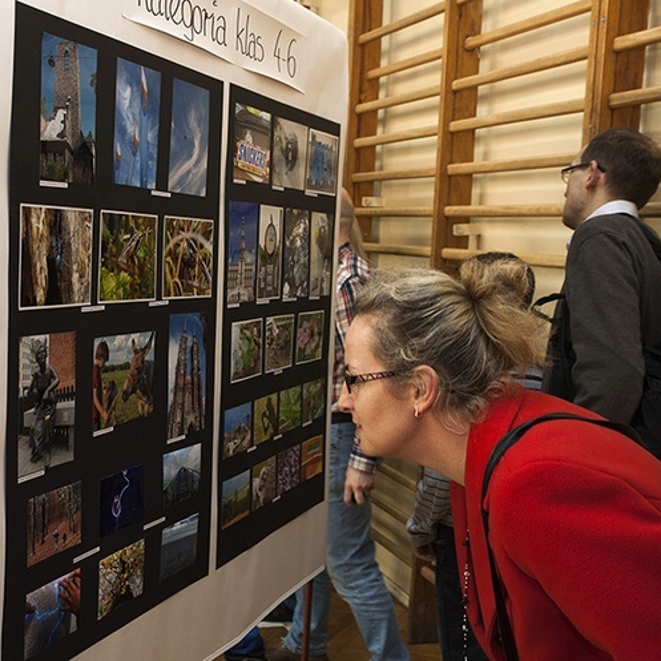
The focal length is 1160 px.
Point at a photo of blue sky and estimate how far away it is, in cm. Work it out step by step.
Position in the image: (136, 125)
Edge pixels: (136, 186), (137, 64)
Apparent span = √((137 - 136)² + (186 - 64)²) = 122 px
Real span ≈ 16.8 cm
Distance from the camera = focal length × real span / apparent span = 1160 × 16.8 / 122 = 159.7 cm
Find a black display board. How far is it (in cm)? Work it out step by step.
Position in the image: (273, 317)
Edge pixels: (265, 536), (285, 105)
Apparent span = √((285 - 265)² + (536 - 105)²) = 431 px
Real span ≈ 73.7 cm
Distance from the camera = focal length × real span / apparent span = 1160 × 73.7 / 431 = 198.4 cm
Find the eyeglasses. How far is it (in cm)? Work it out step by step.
Position in the image: (365, 378)
Edge pixels: (345, 382), (395, 373)
Apparent span = √((395 - 345)² + (382 - 373)²) = 51 px
Real span ≈ 7.5 cm
Distance from the camera = focal length × real span / apparent span = 1160 × 7.5 / 51 = 170.6 cm
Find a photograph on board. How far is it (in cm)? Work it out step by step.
Position in the image: (67, 112)
Edge pixels: (67, 39), (67, 185)
Apparent span = 185 - 39 = 146 px
Real span ≈ 18.7 cm
Distance from the camera = focal length × real span / apparent span = 1160 × 18.7 / 146 = 148.6 cm
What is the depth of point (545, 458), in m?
1.407
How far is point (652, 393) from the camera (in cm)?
211.9
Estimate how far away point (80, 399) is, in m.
1.555
